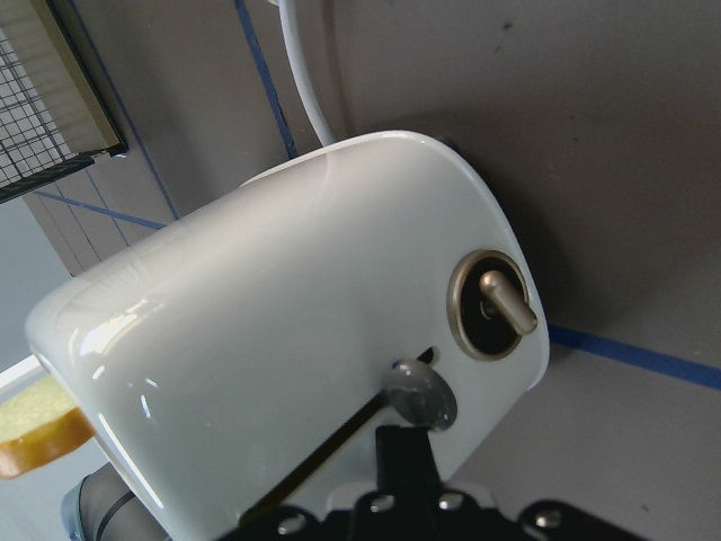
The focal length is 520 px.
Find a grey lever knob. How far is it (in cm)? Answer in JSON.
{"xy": [497, 287], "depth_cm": 18.3}
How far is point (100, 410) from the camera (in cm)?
13.8
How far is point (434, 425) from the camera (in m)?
0.161
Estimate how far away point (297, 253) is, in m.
0.166
